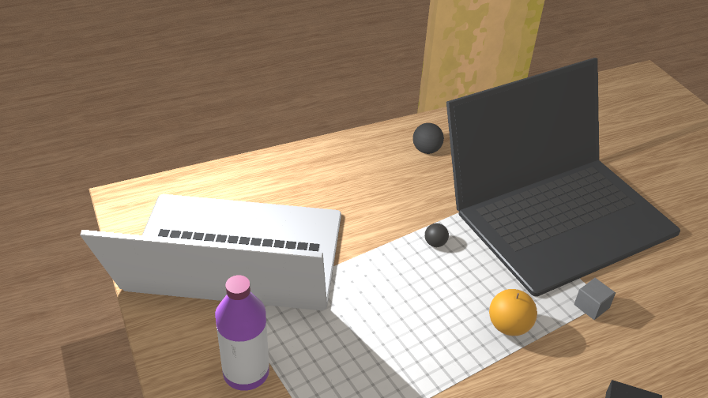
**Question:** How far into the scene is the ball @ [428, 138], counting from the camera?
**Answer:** around 1.42 metres

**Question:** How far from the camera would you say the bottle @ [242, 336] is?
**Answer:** around 0.98 metres

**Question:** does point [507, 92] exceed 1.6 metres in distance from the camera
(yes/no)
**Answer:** no

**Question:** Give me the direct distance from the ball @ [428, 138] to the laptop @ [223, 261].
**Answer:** around 0.53 metres

